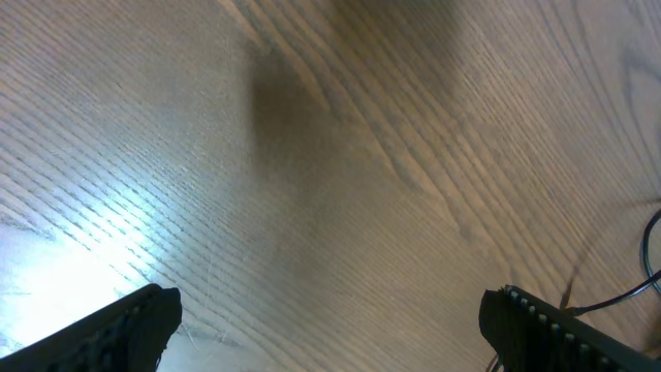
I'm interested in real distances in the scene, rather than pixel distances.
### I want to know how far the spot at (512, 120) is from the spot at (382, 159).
5.3 inches

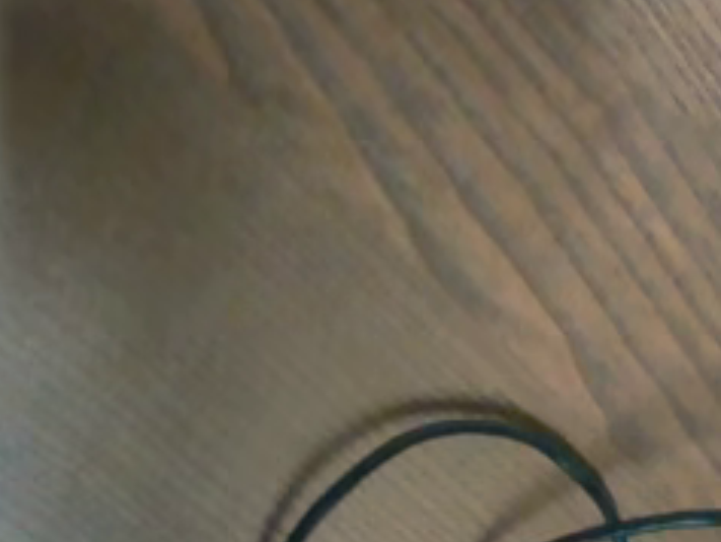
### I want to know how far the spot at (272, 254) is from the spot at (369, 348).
1.6 inches

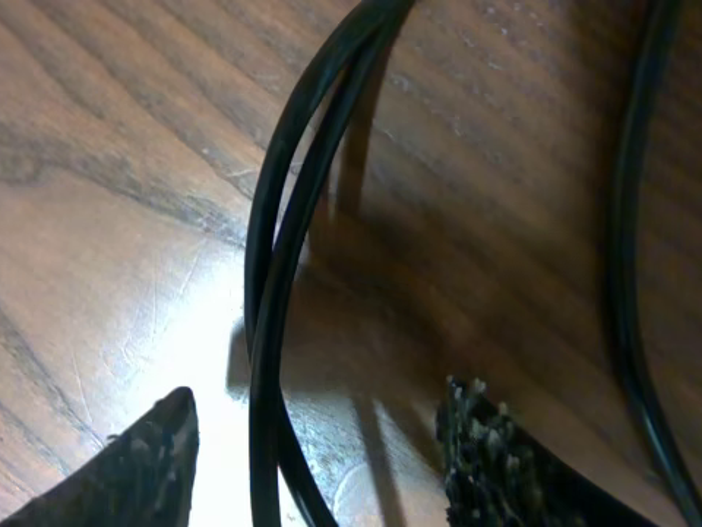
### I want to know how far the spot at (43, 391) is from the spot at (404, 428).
3.6 inches

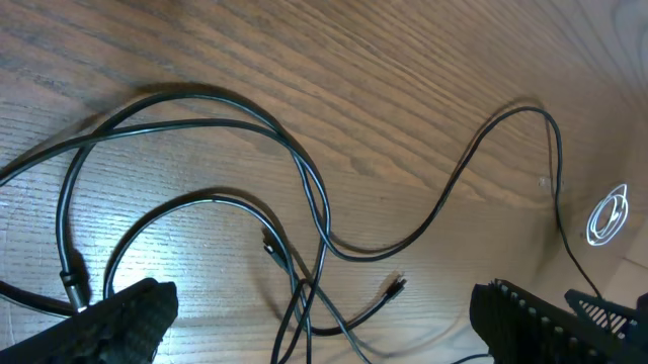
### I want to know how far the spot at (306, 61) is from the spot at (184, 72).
3.0 inches

